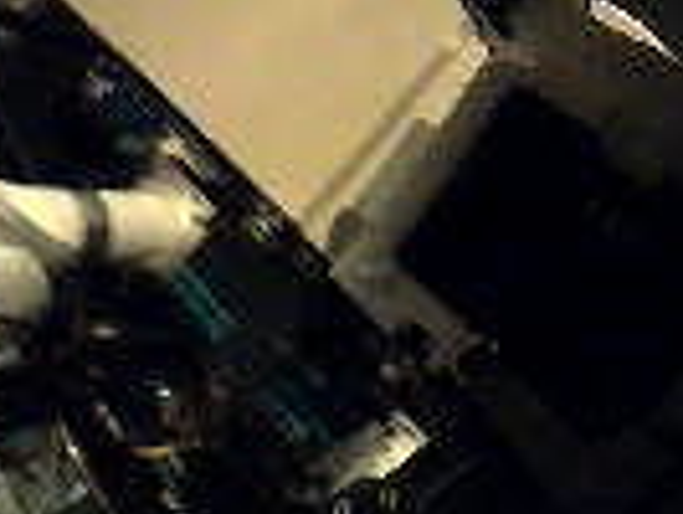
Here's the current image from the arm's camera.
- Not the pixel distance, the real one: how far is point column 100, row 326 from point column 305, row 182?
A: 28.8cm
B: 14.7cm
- A
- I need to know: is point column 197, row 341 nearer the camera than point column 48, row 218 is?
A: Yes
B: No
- B
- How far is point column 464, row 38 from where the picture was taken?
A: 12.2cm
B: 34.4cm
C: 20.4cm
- B
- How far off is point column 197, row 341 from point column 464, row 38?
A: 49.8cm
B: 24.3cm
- A
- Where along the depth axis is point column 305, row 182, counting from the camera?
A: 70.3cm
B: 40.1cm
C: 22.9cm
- B
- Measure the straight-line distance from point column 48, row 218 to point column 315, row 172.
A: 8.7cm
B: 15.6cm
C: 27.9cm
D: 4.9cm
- C
